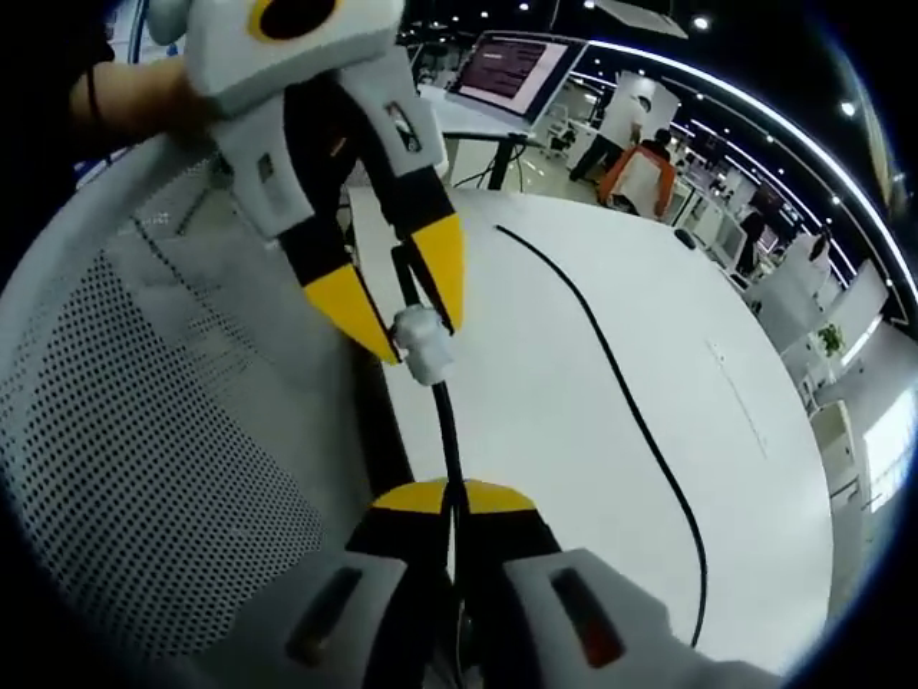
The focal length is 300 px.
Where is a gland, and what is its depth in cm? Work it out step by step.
Location: (419, 343)
Endpoints: (406, 307), (444, 379)
Span in the image = √((444 − 406)² + (379 − 307)²) = 81 px
True span ≈ 3.3 cm
Distance = focal length × true span / span in the image = 300 × 3.3 / 81 = 12.2 cm
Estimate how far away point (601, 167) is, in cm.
316.0
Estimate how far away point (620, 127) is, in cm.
239.7
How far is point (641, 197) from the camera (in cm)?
234.3
